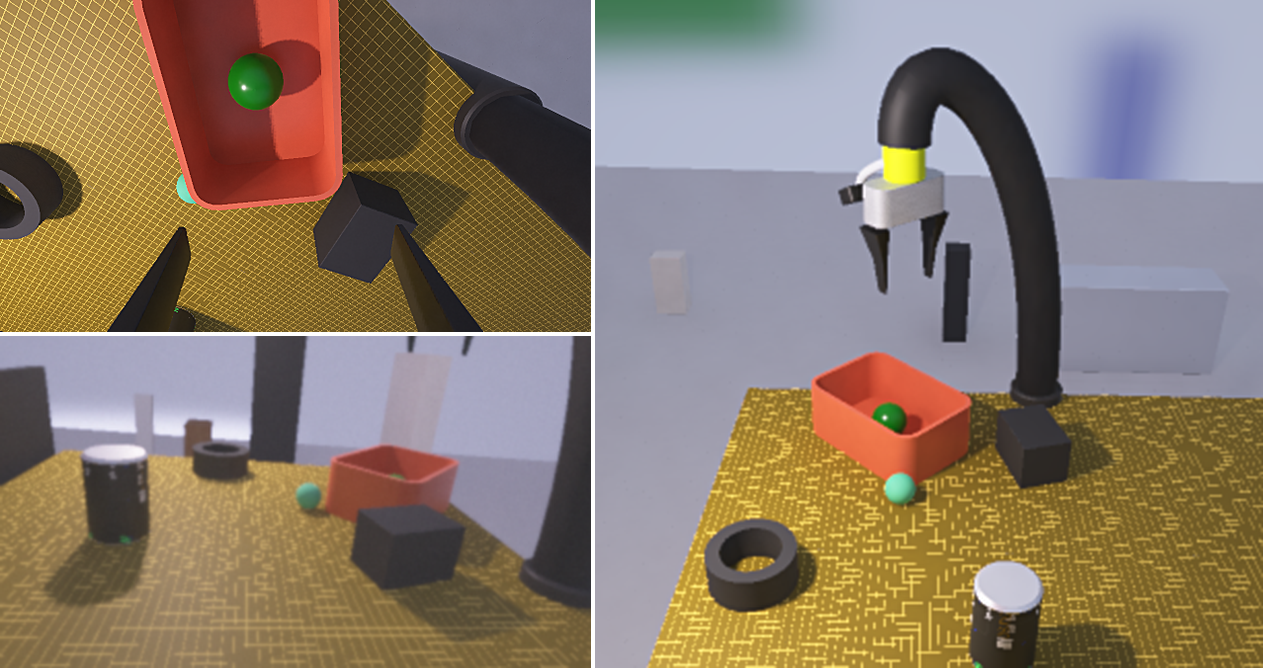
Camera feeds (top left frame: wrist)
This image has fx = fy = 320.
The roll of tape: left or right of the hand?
Left for the roll of tape.
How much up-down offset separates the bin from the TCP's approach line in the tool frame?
The bin is 0.053 m up.
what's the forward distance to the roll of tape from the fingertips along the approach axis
Estimated 0.210 m.
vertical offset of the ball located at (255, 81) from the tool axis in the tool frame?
Offset is 0.013 m up.
